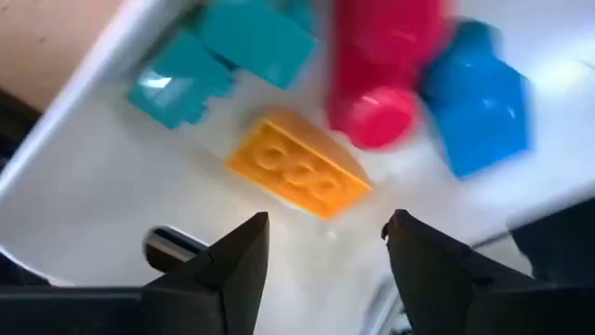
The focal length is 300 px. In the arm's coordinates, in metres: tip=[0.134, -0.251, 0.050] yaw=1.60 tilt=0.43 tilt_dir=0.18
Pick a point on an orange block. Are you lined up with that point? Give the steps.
Orange block: at (297, 172)
Where the gripper would land: (318, 163)
Gap right in the picture ~ -0.009 m
Gap up in the picture ~ -0.005 m
Picture right, in the arm's axes = (cos(yaw), sin(yaw)) = (cos(1.60), sin(1.60)) = (-0.029, 1.000)
Picture up, in the arm's axes = (-sin(yaw), cos(yaw)) = (-1.000, -0.029)
Move = gap right * picture right + gap up * picture up = -0.009 * (-0.029, 1.000) + (-0.005) * (-1.000, -0.029) = (0.005, -0.009) m
Goal = tip + move = (0.134, -0.251) + (0.005, -0.009) = (0.139, -0.260) m
Distance to move = sqrt(0.005**2 + (-0.009)**2) = 0.010 m
Lined up (within 0.02 m)? 0.010 < 0.02, so yes
